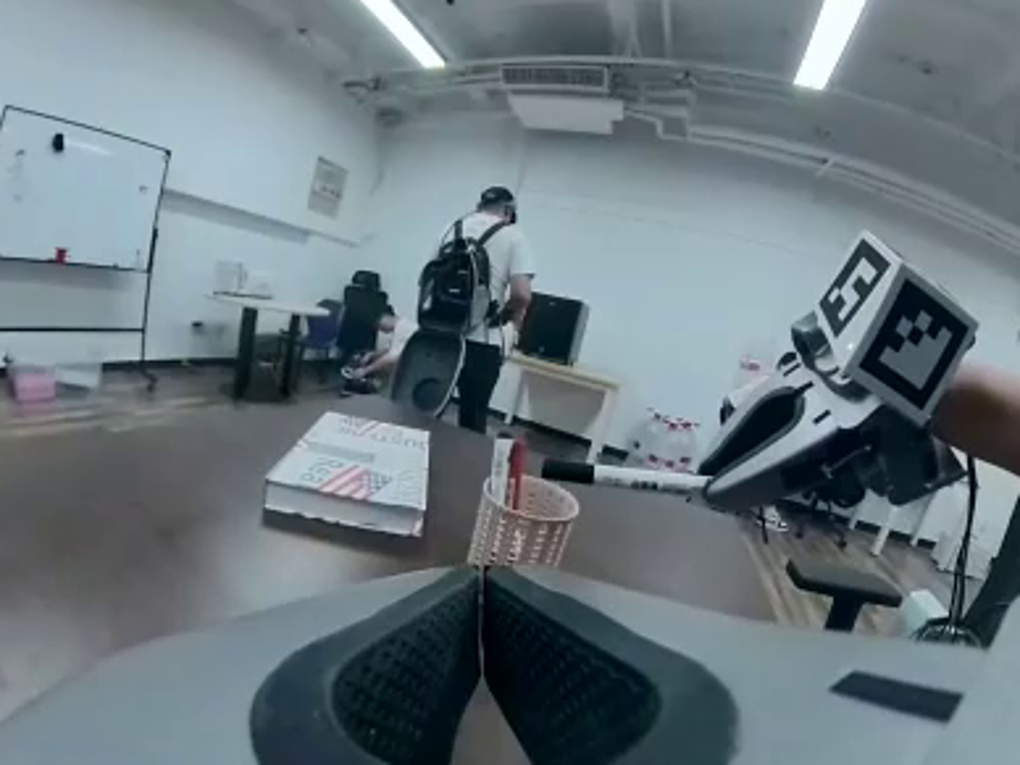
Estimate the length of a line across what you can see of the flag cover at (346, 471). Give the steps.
Actual size ~ 17.2 cm
Opposite edges: (277, 462), (426, 483)
Size in pixels = sqrt((426 - 277)**2 + (483 - 462)**2) = 150 px
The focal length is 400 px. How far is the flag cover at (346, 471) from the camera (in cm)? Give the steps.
Depth = focal length * actual size / size in pixels = 400 * 17.2 / 150 = 45.9 cm
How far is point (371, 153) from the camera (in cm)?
419.4
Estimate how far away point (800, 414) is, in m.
0.212
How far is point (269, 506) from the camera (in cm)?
38.1
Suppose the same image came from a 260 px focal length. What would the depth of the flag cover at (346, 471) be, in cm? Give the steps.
Depth = focal length * actual size / size in pixels = 260 * 17.2 / 150 = 29.8 cm
